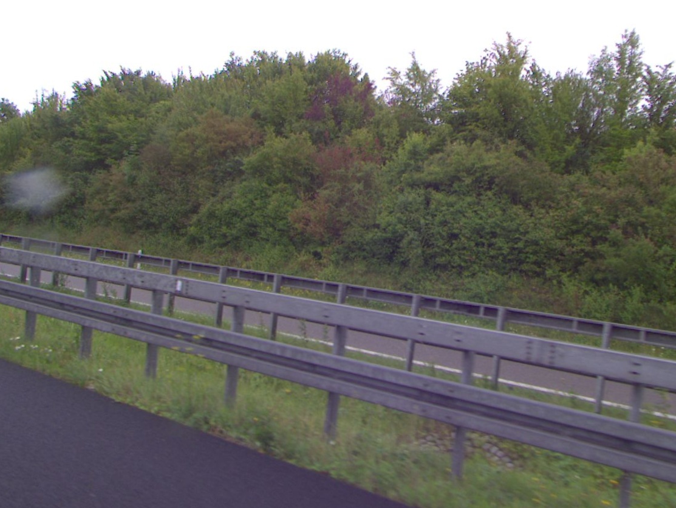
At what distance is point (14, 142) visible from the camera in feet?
161

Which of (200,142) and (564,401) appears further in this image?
(200,142)

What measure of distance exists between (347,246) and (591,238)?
34.6ft

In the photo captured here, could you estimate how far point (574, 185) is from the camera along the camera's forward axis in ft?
73.1

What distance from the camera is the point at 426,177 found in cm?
2481

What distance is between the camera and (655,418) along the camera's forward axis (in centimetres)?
701

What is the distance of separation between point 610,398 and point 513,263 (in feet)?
49.5

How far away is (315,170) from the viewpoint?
30.2 metres

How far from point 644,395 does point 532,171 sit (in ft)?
66.1

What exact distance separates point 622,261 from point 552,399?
12.8 m

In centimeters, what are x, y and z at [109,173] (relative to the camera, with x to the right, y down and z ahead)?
(-1480, -502, 4107)

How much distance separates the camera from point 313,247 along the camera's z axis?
27.4m

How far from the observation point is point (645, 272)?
1886 centimetres

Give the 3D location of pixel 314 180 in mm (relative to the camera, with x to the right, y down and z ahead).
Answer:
(-1173, -3764, 32396)

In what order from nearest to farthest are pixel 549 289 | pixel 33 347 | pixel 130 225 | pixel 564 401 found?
1. pixel 564 401
2. pixel 33 347
3. pixel 549 289
4. pixel 130 225

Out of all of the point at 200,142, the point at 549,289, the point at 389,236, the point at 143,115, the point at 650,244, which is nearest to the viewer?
the point at 650,244

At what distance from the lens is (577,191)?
2187 centimetres

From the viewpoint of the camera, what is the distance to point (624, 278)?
63.6ft

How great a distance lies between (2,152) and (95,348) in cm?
4762

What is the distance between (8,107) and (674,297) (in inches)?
2810

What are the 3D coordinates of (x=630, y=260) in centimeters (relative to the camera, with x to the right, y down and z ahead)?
(965, 21, 1893)

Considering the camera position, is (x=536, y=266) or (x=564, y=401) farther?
(x=536, y=266)

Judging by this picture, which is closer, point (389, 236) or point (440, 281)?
point (440, 281)
